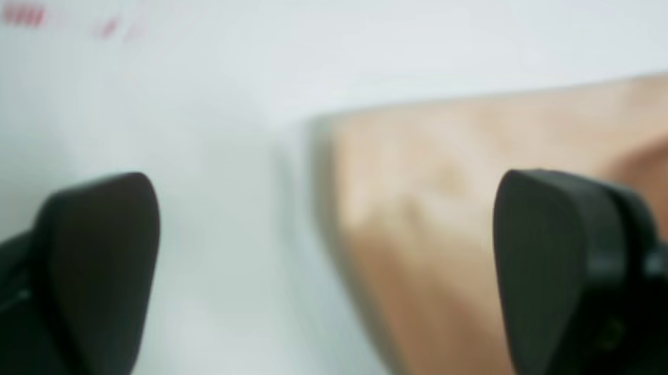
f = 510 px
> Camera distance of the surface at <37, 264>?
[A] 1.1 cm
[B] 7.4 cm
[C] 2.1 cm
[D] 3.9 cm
[B] 7.4 cm
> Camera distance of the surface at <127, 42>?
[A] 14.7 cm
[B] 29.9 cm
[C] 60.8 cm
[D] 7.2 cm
[B] 29.9 cm
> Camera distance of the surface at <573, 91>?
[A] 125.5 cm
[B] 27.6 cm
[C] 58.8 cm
[B] 27.6 cm
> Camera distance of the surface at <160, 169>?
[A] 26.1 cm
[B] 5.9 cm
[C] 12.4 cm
[A] 26.1 cm
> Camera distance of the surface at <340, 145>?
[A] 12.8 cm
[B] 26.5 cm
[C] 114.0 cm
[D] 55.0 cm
[B] 26.5 cm
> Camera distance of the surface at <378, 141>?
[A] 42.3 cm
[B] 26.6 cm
[B] 26.6 cm
